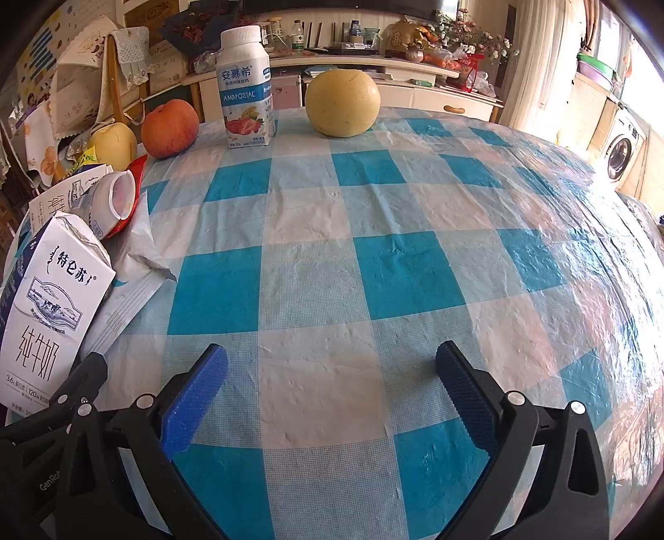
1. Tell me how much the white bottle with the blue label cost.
The photo doesn't show what the bottle cost, so I can't tell.
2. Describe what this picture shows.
A black two-jawed gripper is held over a table with a blue-and-white checked cover, with fruit, a white bottle and a cluster of cartons and packaging around its edges, and a cluttered cabinet and a washing machine in the background.
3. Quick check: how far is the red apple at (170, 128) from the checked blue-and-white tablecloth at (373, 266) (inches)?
Approximately 10.8 in.
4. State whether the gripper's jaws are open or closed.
The gripper's jaws are open, with a wide gap between them.
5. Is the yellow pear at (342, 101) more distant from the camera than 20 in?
No.
